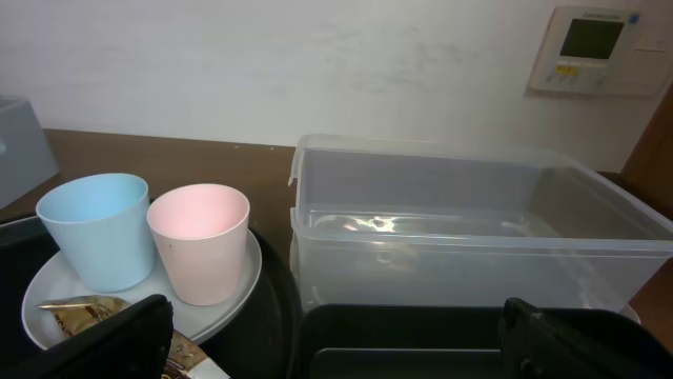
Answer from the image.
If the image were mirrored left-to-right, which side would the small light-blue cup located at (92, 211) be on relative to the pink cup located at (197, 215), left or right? Right.
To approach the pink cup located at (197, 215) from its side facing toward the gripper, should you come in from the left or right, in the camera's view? Right.
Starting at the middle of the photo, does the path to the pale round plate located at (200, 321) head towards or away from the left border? Towards.
